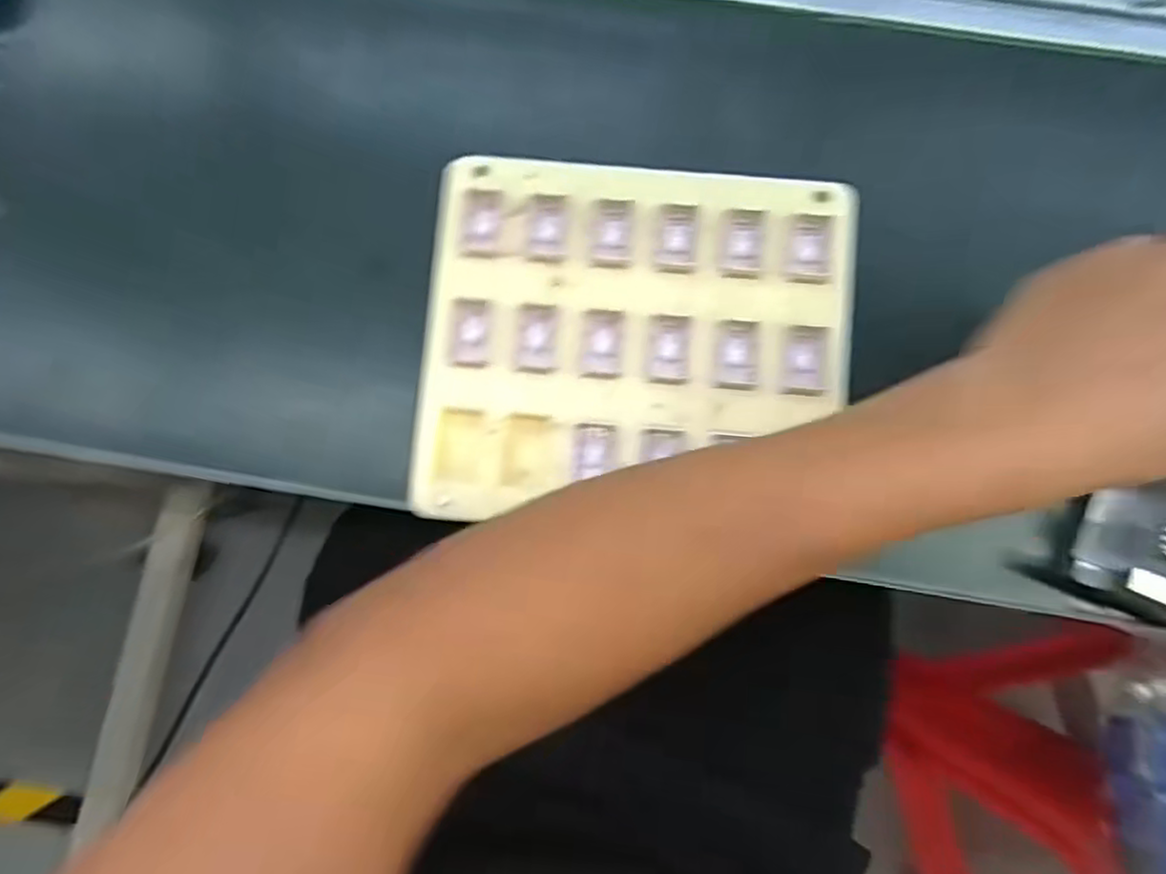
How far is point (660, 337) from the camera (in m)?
0.326
